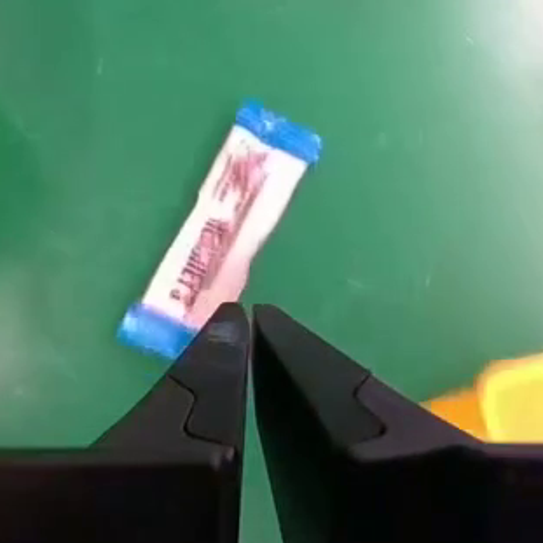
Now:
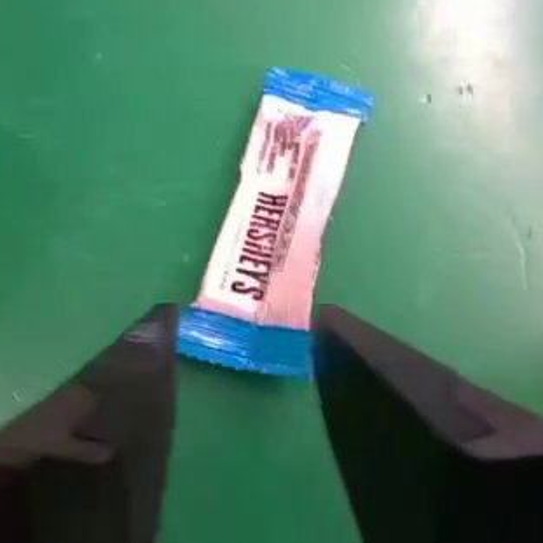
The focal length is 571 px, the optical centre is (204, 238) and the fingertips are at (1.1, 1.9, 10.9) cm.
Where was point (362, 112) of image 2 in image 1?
[312, 154]
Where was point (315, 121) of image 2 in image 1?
[268, 159]
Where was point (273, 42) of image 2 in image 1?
[259, 71]
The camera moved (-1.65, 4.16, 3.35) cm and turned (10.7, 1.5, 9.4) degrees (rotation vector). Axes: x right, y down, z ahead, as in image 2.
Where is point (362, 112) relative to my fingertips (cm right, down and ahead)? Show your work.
Match in image 1: (312, 154)
Lens distortion: small
Without the rotation = (312, 154) rotated by (-10.7, -1.5, -9.4) degrees = (289, 246)
Parallax in y = 246 - 112 = 134 px
Pixels from centre = 246 - 238 = 8 px
Depth = (focal length * move down - pixels from centre * move ahead) / parallax = (571 * 4.16 - 8 * 3.35) / 134 = (2375.36 - 26.8) / 134 = 2348.56 / 134 = 17.5 cm
Right of the camera = (x - centre x) * depth / focal length = (362 - 204) * 17.5 / 571 = 4.8 cm
Down from the camera = (y - centre y) * depth / focal length = (112 - 238) * 17.5 / 571 = -3.9 cm
From the fingertips = (right, down, depth) - fingertips = (4.8, -3.9, 17.5) - (1.1, 1.9, 10.9) = (3.7, -5.8, 6.6) cm
If I closed now, would that point be between the fingertips? no
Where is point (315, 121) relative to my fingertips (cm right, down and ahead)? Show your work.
Match in image 1: (268, 159)
Lens distortion: small
Without the rotation = (268, 159) rotated by (-10.7, -1.5, -9.4) degrees = (247, 258)
Parallax in y = 258 - 121 = 137 px
Pixels from centre = 258 - 238 = 20 px
Depth = (focal length * move down - pixels from centre * move ahead) / parallax = (571 * 4.16 - 20 * 3.35) / 137 = (2375.36 - 67) / 137 = 2308.36 / 137 = 16.8 cm
Right of the camera = (x - centre x) * depth / focal length = (315 - 204) * 16.8 / 571 = 3.3 cm
Down from the camera = (y - centre y) * depth / focal length = (121 - 238) * 16.8 / 571 = -3.4 cm
From the fingertips = (right, down, depth) - fingertips = (3.3, -3.4, 16.8) - (1.1, 1.9, 10.9) = (2.2, -5.3, 5.9) cm
If I closed now, would that point be between the fingertips? no
